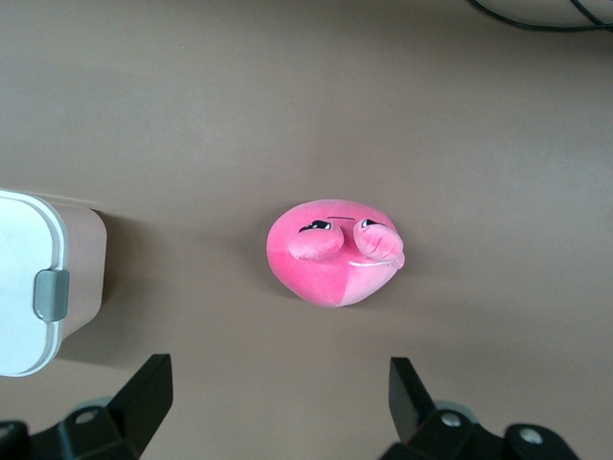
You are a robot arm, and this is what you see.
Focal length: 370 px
[request] The toy @ [332, 249] width? Answer in a sentence.
[reply] The true width of the toy @ [332, 249] is 0.163 m.
[request] For the log: distance between the toy @ [332, 249] and the lid @ [33, 230]? Answer in a sentence.
[reply] distance from the toy @ [332, 249] to the lid @ [33, 230] is roughly 0.363 m
[request] Work out how far the lid is from the camera's viewpoint. Answer in a sentence.
[reply] In camera coordinates, the lid has a depth of 0.445 m.
